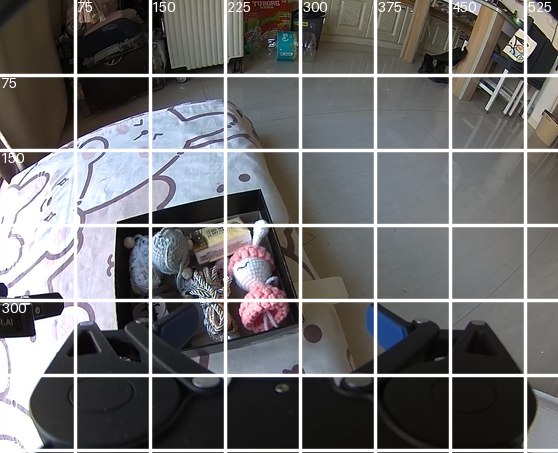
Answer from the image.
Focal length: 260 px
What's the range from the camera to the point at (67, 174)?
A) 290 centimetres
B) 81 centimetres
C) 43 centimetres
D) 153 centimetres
C
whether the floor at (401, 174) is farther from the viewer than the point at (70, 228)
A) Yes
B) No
A
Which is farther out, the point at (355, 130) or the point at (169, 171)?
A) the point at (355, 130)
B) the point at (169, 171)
A
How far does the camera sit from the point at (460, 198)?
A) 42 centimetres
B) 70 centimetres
B
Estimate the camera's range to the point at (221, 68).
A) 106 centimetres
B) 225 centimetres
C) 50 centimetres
A
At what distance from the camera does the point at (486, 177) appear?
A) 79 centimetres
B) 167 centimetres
A
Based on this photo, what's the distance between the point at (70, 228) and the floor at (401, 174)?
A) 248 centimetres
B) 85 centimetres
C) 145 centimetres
B
